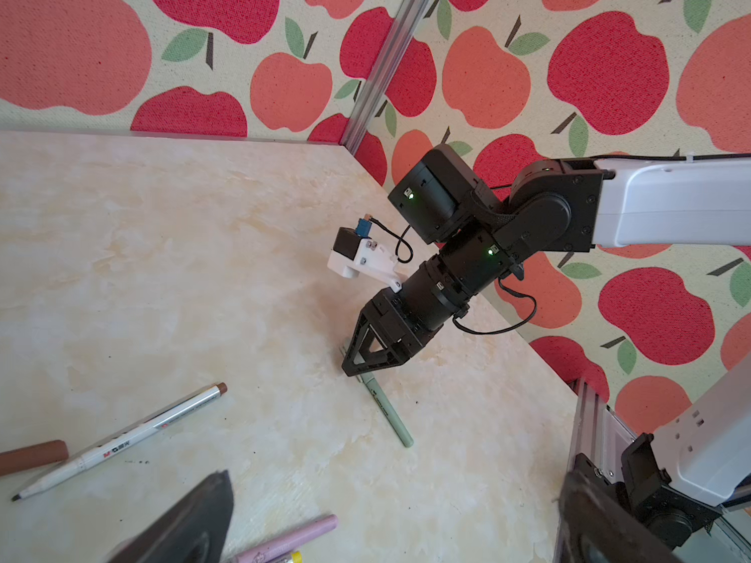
Getting the TCP in line with the lilac-pink pen takes 7.8 centimeters left and 18.3 centimeters down.
In the pointing direction, the distance still to close between the jaws and the lilac-pink pen is 9.0 centimeters.
